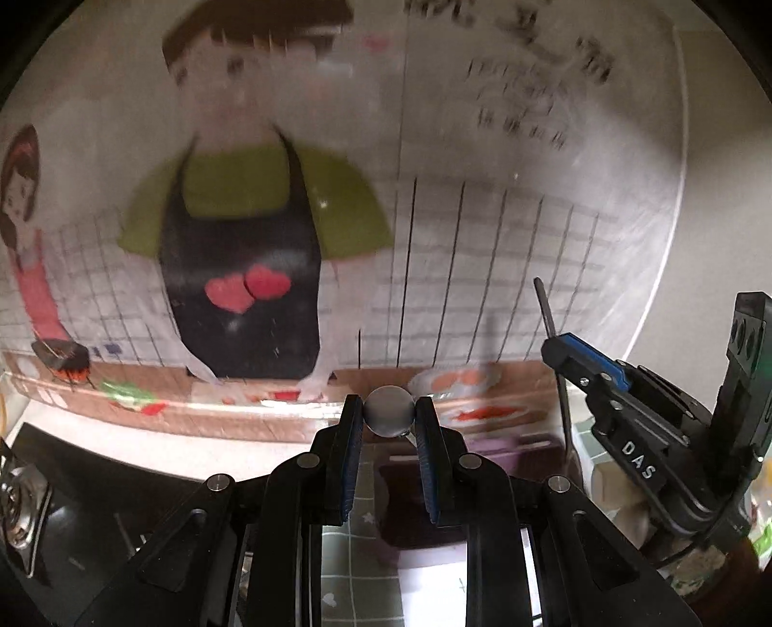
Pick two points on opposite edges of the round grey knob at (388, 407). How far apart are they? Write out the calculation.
Actual span ≈ 2.2 cm
Edges: (387, 438), (390, 385)
Span in pixels = √((390 - 387)² + (438 - 385)²) = 53 px
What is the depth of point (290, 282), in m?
0.253
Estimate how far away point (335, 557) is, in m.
0.222
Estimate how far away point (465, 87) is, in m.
0.174
